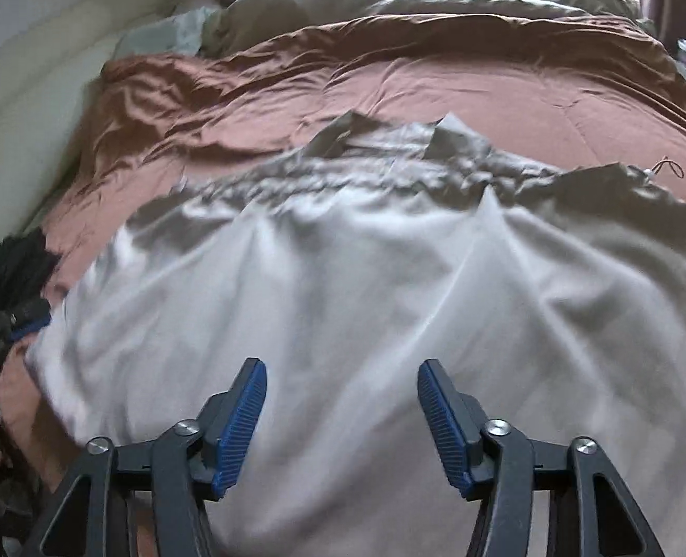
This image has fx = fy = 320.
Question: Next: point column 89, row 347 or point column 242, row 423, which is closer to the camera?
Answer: point column 242, row 423

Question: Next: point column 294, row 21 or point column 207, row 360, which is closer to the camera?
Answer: point column 207, row 360

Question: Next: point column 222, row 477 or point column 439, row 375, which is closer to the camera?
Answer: point column 222, row 477

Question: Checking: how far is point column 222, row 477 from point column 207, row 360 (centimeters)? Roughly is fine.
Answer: 12 cm

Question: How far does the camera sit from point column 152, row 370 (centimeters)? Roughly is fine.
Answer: 18 cm

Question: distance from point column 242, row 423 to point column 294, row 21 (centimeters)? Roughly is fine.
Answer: 103 cm

